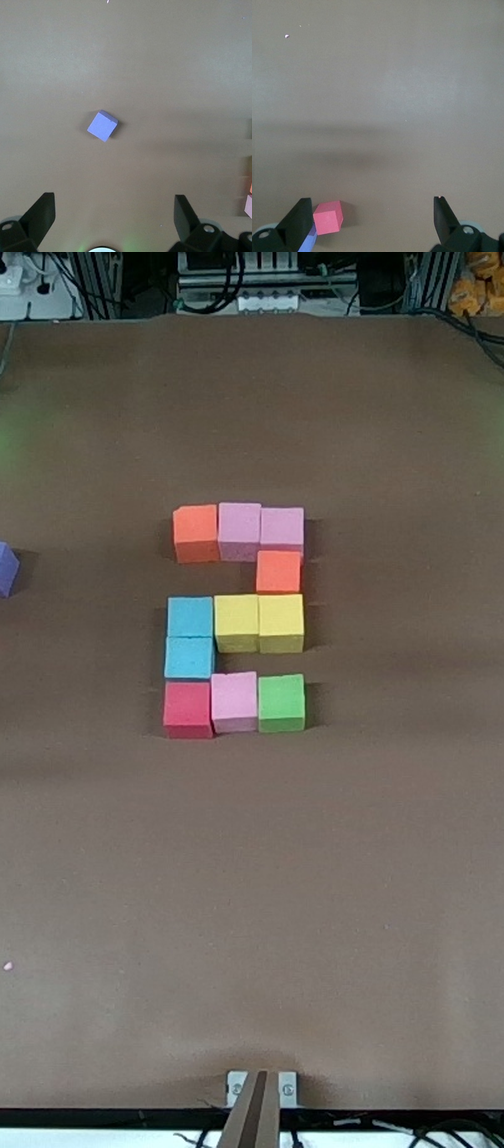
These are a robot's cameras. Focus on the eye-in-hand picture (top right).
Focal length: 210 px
- Along the approach axis only, how far from the fingertips to the spare red cube at (328,218)?
- Around 34.7 centimetres.
- For alignment with the spare red cube at (328,218), would you move the gripper left or right?
- Left.
- Gripper vs the spare red cube at (328,218) in the camera picture: move up or move down to point straight at it?
- Down.
